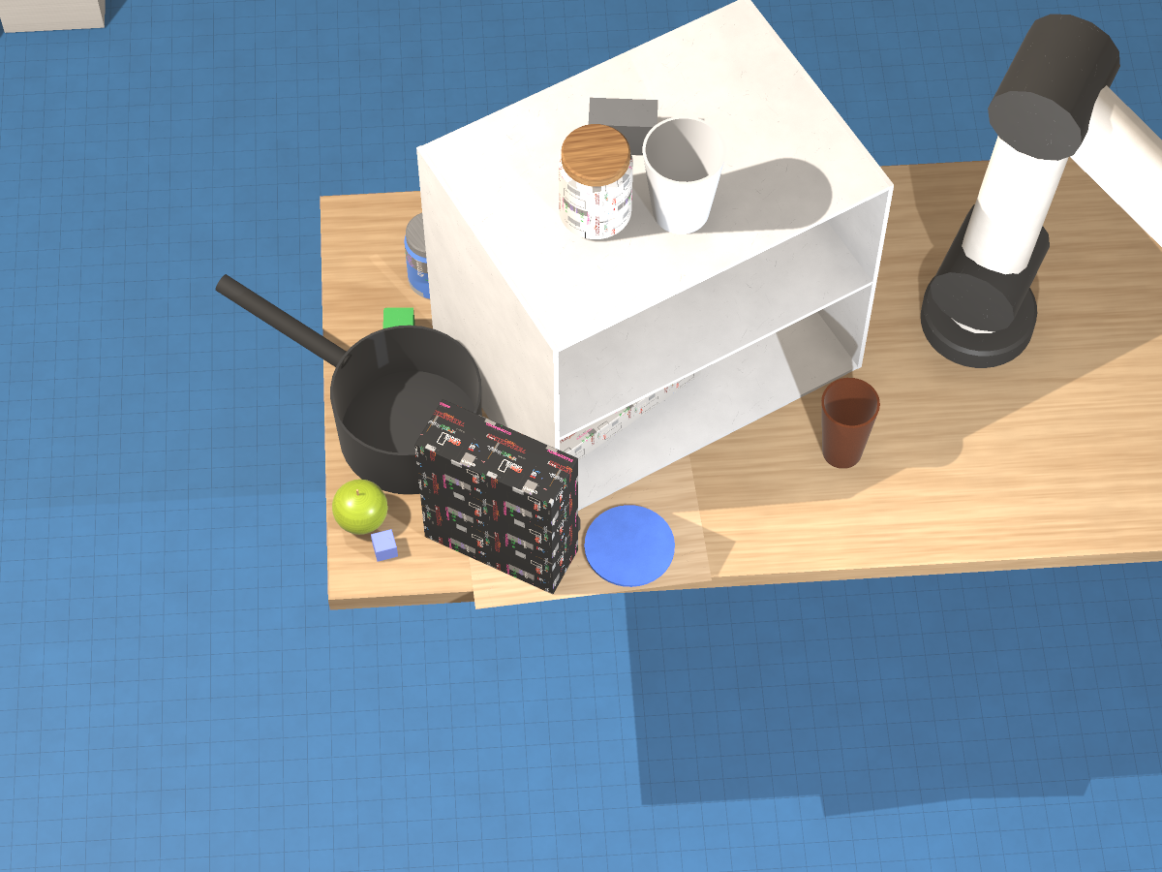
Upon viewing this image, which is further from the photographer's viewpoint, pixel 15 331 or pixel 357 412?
pixel 15 331

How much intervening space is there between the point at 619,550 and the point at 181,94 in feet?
4.758

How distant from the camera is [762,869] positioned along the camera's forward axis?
3.431 m

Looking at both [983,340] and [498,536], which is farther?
[983,340]

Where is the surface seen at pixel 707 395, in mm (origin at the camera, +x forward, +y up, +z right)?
(3044, 47, 146)

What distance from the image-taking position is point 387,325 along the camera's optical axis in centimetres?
305.8

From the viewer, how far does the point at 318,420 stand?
12.364 feet

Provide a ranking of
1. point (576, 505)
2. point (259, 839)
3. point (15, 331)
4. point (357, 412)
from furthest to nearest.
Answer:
point (15, 331), point (259, 839), point (357, 412), point (576, 505)

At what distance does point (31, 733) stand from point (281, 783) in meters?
0.346

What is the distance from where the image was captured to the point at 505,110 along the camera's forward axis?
110.26 inches

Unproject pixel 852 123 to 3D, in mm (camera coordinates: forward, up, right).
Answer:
(4031, 479, 417)

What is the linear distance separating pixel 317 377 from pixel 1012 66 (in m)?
1.423

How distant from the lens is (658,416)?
3.030 meters

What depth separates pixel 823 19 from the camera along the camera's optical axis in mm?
4131

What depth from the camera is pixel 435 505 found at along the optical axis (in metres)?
2.875

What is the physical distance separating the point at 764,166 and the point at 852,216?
15.8cm

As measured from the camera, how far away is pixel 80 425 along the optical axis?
3.764 meters
